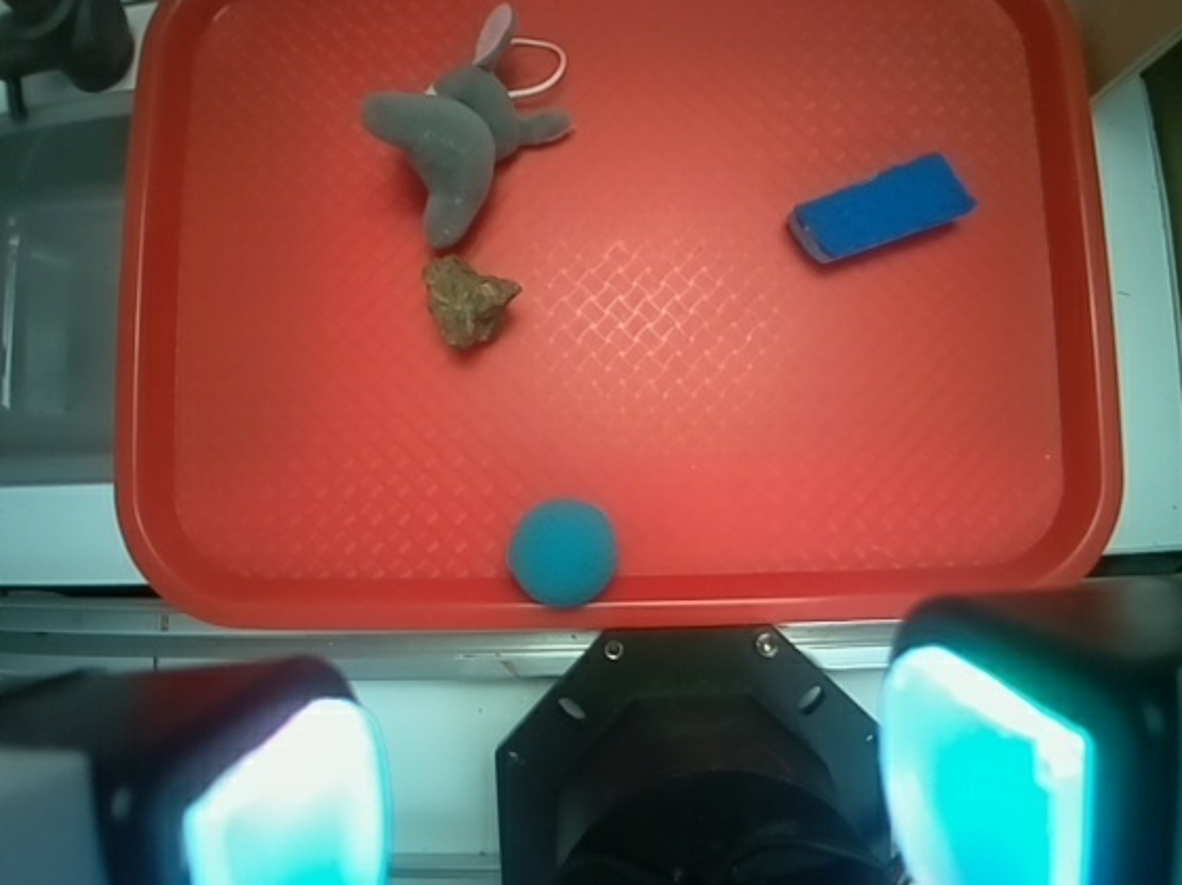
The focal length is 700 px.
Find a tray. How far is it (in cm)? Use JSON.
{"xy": [277, 468], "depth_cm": 28.5}
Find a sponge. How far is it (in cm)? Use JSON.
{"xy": [883, 205], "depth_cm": 28.1}
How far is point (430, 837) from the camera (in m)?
0.282
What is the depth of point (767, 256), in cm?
29.4
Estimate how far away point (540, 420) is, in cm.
28.8
